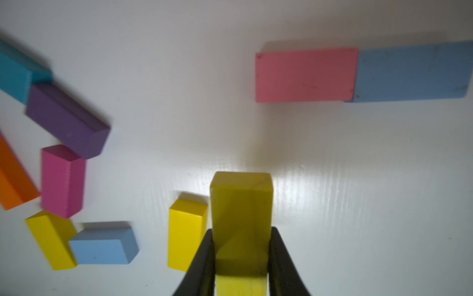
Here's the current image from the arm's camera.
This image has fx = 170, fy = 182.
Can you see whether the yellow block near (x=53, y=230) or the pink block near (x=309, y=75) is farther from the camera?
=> The yellow block.
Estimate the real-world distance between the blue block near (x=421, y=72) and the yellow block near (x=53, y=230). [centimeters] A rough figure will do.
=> 32 cm.
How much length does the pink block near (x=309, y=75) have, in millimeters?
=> 62 mm.
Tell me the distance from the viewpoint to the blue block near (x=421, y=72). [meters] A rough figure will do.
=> 0.10 m.
